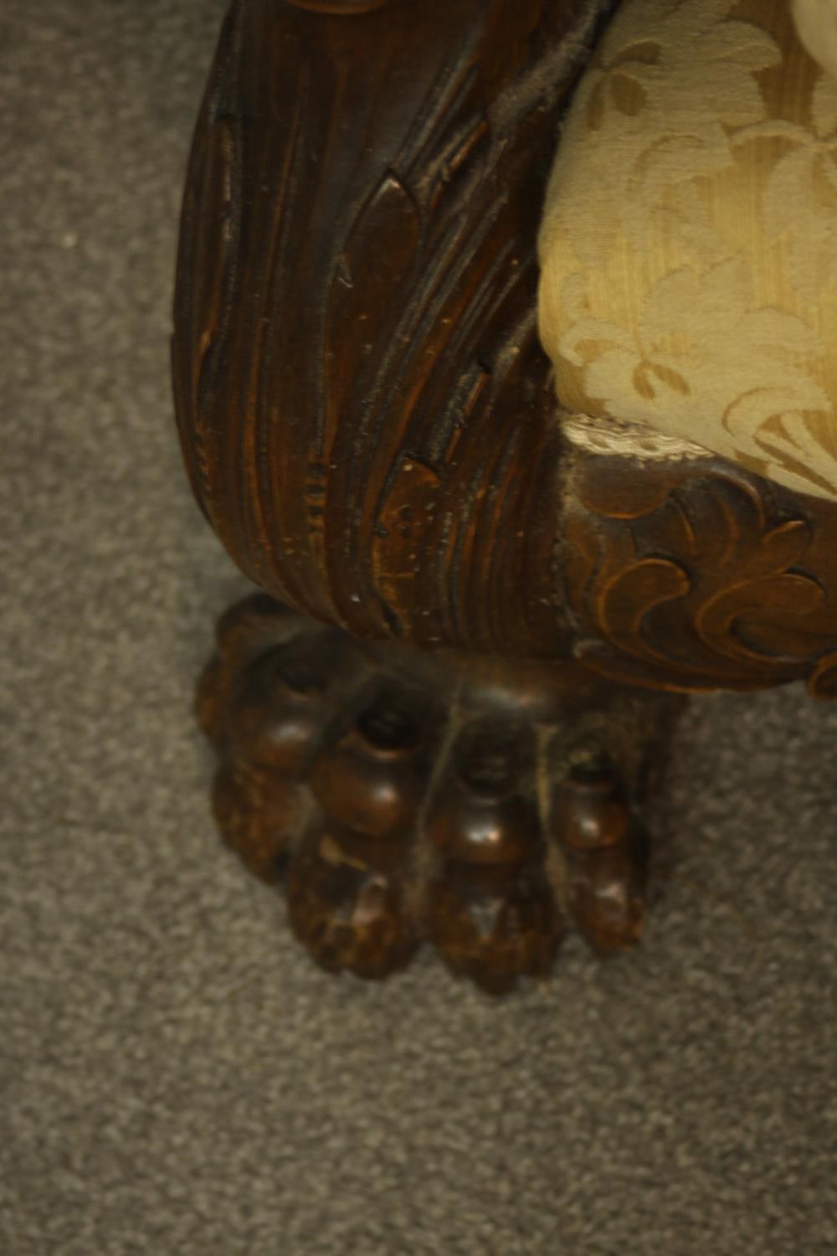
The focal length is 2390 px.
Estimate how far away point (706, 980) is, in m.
0.61
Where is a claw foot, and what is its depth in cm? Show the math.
Pixel: (430, 794)
Endpoints: (197, 707), (641, 869)
Span in the image = sqrt((641 - 197)**2 + (869 - 707)**2) = 473 px
Physical span ~ 12.0 cm
Distance from the camera = focal length * physical span / span in the image = 2390 * 12.0 / 473 = 60.6 cm
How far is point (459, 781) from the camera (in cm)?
59.5
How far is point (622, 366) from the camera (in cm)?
46.3
